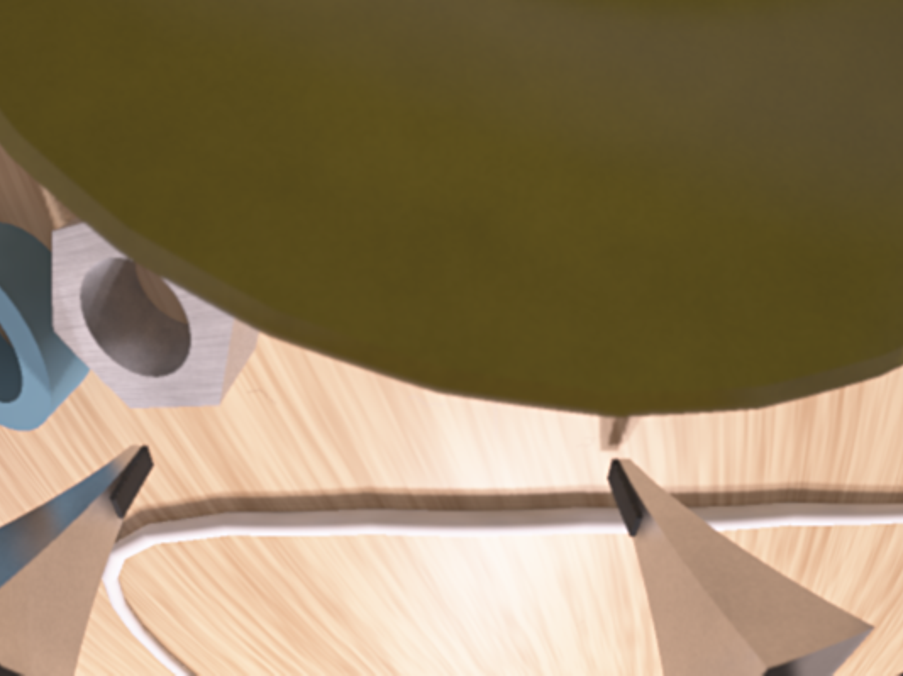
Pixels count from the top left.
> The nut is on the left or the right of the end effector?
Looks like left.
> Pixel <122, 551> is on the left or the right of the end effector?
Looks like left.
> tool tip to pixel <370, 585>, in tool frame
The move is 0.2in left, 2.3in down and 0.5in forward.
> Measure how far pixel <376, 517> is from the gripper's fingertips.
0.8in in a straight line.
